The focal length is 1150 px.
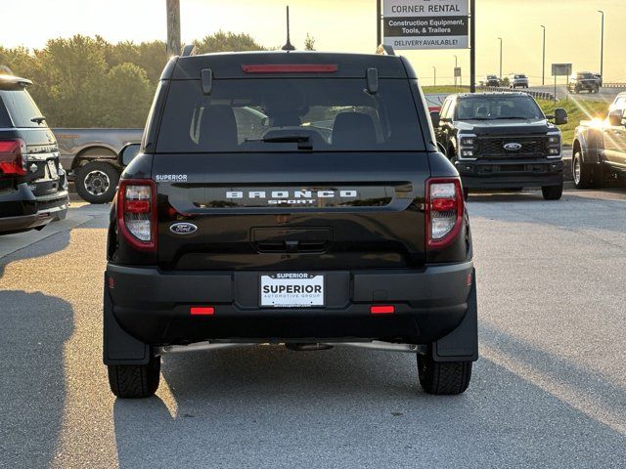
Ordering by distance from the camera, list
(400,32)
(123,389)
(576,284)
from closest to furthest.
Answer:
(123,389)
(576,284)
(400,32)

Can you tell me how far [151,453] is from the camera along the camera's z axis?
507cm

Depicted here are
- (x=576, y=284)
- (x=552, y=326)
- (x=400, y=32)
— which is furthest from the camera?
(x=400, y=32)

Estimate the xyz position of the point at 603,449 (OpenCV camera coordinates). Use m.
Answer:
(1.29, 0.96, 5.09)

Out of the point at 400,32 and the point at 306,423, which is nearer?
the point at 306,423

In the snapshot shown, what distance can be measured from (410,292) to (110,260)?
60.0 inches

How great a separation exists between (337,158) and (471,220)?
11511 mm

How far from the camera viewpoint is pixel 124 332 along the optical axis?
230 inches

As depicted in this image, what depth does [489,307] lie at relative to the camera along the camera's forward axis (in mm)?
9141

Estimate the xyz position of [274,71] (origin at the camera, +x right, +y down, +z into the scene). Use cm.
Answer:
(-20, -84, 591)

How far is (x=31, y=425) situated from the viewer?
5.59m

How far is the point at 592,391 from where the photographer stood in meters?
6.22

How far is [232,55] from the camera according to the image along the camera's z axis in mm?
5969

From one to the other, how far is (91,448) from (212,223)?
1.20 metres

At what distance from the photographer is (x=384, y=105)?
19.5 feet

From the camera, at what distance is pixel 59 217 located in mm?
12086

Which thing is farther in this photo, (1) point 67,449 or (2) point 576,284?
(2) point 576,284

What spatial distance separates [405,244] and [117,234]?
1.42 meters

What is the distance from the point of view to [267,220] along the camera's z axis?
553 centimetres

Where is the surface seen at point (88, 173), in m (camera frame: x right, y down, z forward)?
(-4.06, -1.11, 20.75)

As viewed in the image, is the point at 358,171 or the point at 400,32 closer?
the point at 358,171

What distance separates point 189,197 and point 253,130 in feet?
1.98

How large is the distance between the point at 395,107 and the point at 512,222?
36.1 ft
